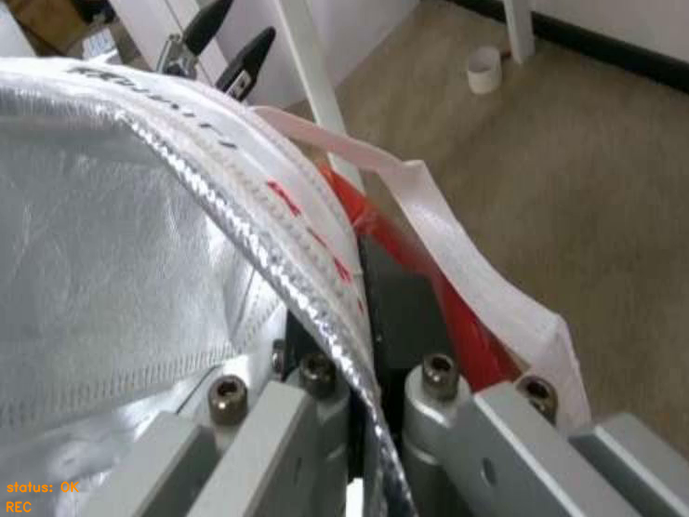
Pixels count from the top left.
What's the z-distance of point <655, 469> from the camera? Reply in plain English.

About 75 millimetres from the camera.

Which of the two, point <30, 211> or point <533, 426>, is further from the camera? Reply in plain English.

Point <30, 211>.

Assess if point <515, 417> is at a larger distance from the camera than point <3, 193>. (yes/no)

no

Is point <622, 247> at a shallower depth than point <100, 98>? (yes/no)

no

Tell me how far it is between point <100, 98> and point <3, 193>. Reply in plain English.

77 millimetres

